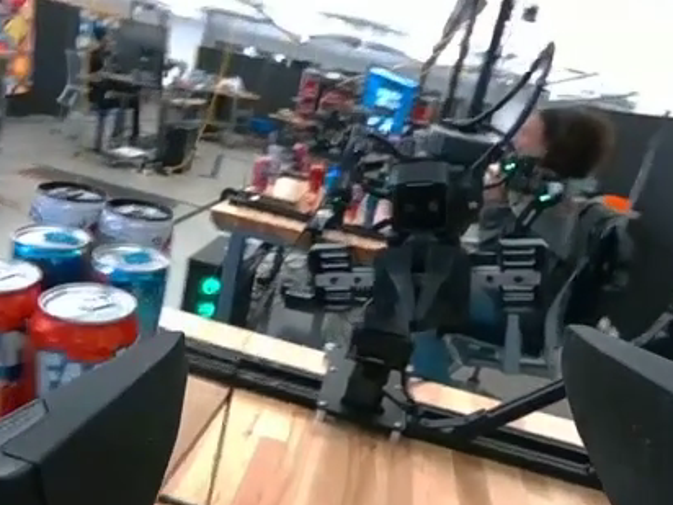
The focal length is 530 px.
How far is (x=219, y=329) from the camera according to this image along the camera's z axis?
898 mm

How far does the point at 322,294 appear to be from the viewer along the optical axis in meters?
0.449

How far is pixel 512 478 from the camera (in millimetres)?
714

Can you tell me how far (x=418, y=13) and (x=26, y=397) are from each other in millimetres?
5102

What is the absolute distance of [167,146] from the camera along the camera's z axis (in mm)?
5051

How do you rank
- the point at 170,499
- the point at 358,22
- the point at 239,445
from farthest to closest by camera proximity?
1. the point at 358,22
2. the point at 239,445
3. the point at 170,499

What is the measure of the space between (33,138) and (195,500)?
5.666 metres

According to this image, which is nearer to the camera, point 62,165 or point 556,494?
point 556,494

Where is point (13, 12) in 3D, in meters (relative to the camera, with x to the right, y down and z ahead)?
(-2.874, -2.137, 4.619)

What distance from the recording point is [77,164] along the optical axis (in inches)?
189.14

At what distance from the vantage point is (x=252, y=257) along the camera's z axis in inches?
88.93

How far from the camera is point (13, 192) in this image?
387.7 cm

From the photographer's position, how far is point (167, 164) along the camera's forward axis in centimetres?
507.4

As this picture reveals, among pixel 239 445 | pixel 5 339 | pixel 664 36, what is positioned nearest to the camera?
pixel 5 339

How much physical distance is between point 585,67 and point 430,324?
491.8 centimetres

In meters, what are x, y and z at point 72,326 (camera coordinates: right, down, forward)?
(-0.150, 0.042, 0.294)

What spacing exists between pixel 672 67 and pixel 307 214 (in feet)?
12.652

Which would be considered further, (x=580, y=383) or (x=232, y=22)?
(x=232, y=22)

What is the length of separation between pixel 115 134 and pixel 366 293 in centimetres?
534.3

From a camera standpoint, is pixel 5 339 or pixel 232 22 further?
pixel 232 22

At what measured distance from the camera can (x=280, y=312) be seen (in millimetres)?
2872

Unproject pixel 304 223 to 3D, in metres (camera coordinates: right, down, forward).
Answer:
(-0.119, -0.106, 1.930)

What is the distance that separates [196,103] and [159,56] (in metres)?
0.553
